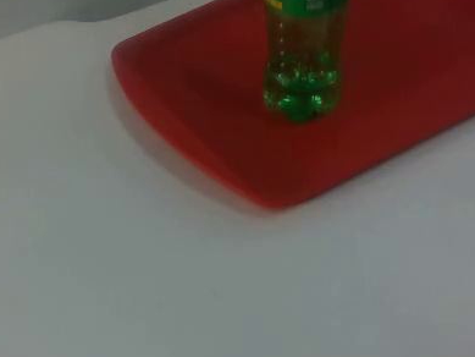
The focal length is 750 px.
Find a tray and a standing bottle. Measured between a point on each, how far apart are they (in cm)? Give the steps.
Tray: pixel (206, 117), depth: about 61.6 cm
Standing bottle: pixel (304, 58), depth: about 56.3 cm
Offset in the image plane: about 7.6 cm
Depth offset = 61.6 - 56.3 = 5.3 cm
Straight-line distance = sqrt(offset in the image plane^2 + depth offset^2) = sqrt(7.6^2 + 5.3^2) = 9.3 cm
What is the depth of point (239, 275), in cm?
51.5
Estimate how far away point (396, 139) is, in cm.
57.5
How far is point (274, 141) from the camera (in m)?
0.593
